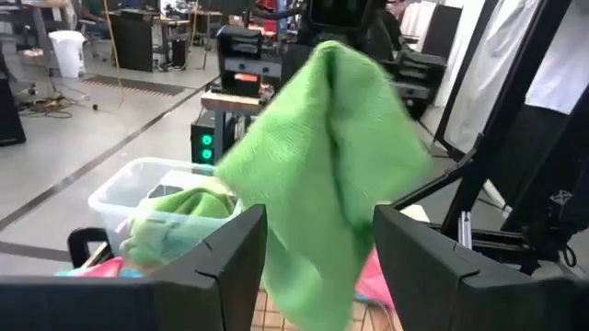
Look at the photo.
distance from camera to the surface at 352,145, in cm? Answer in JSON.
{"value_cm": 16.5}
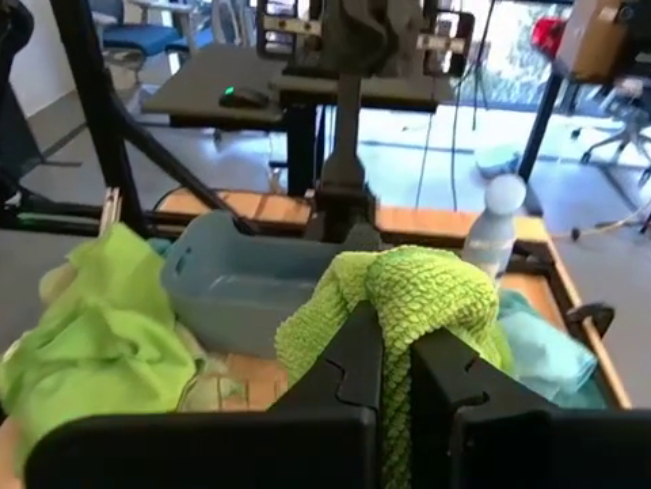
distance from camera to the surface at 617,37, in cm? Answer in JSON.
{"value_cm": 191.6}
